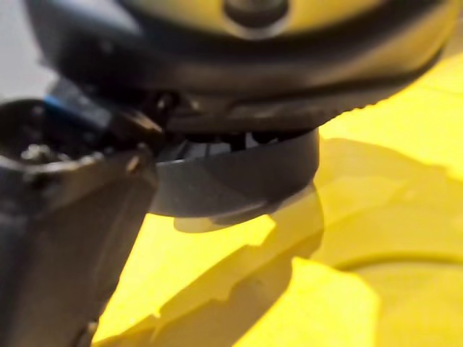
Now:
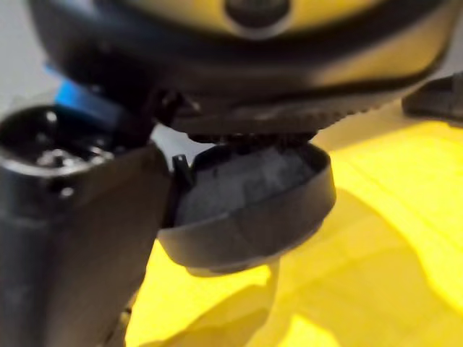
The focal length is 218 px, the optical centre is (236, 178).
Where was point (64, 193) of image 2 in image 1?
on the gripper
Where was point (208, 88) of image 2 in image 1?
on the gripper
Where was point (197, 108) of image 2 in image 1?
on the gripper
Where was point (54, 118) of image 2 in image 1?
moved
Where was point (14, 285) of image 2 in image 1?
out of view
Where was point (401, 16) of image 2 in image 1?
on the gripper
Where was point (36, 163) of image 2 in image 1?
on the gripper
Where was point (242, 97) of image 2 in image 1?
on the gripper
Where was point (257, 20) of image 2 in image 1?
on the gripper
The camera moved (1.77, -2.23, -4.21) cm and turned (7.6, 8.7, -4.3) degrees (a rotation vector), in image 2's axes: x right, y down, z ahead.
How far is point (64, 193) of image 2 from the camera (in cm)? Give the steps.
In image 1: it moves with the camera, so can't triangulate
Estimated depth ≈ 4.0 cm
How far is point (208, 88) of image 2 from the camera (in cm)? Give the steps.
In image 1: it moves with the camera, so can't triangulate
Estimated depth ≈ 5.3 cm
